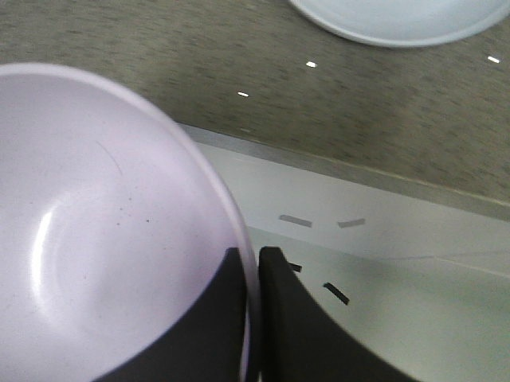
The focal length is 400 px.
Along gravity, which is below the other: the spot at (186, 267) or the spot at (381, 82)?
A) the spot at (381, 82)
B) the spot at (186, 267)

A

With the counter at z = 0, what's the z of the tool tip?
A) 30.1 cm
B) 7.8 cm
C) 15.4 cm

C

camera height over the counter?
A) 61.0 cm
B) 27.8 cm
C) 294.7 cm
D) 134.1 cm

B

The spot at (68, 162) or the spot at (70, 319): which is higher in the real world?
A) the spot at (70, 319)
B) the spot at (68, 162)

B

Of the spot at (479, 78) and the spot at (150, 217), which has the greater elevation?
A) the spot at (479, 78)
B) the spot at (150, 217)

B

